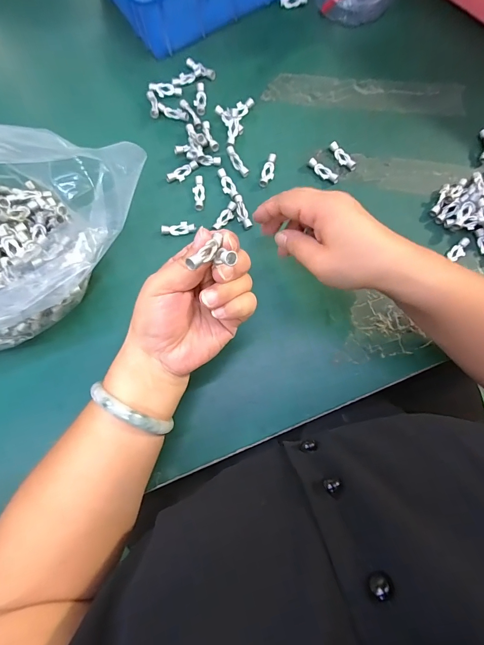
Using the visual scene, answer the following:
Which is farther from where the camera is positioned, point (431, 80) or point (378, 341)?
point (431, 80)

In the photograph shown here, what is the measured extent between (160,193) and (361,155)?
8.89 inches

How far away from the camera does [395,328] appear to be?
33.5 centimetres

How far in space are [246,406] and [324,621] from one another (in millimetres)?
183

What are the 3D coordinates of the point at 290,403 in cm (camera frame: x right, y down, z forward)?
(4.5, 7.5, 31.5)

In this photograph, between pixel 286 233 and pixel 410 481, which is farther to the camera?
pixel 286 233

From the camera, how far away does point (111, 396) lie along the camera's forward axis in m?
0.241

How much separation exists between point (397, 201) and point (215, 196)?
19.7 centimetres

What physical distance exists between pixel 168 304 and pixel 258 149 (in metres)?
0.250

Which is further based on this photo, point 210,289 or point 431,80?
point 431,80

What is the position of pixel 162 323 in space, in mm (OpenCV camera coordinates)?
(-54, 1, 231)

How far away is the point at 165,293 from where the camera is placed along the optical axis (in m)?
0.225

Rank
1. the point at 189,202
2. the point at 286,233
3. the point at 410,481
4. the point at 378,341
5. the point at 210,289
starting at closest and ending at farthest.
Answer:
the point at 410,481 < the point at 210,289 < the point at 286,233 < the point at 378,341 < the point at 189,202

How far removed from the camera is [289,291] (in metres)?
0.346

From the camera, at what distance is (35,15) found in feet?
1.424

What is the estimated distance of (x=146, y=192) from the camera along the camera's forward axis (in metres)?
0.368

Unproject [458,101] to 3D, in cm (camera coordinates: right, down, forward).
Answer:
(25.0, -25.5, 39.4)

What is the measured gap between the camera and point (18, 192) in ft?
1.065

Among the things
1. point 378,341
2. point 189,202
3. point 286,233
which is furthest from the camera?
point 189,202

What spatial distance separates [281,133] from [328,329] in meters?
0.229

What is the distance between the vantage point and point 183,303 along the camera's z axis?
233mm

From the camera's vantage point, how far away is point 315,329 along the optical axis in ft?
1.102

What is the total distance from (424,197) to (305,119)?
0.159 metres
